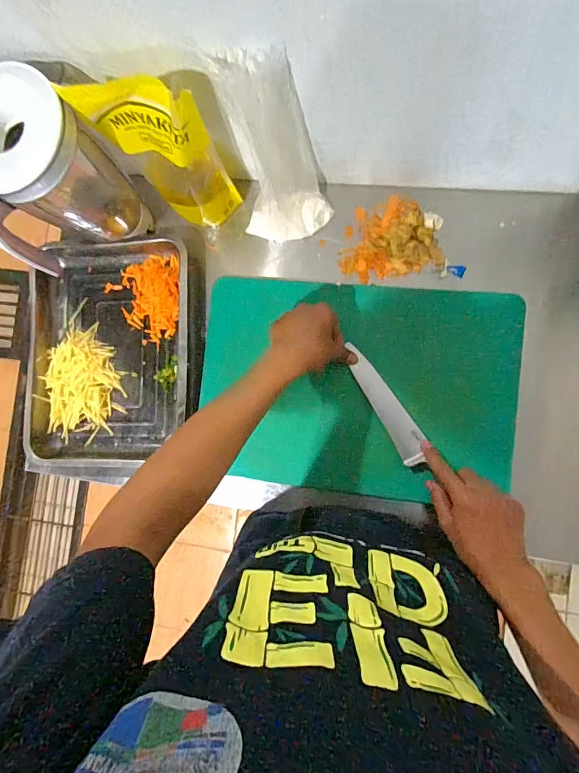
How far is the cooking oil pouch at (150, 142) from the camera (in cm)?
52.4
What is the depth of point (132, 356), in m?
0.613
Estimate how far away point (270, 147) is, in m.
0.459
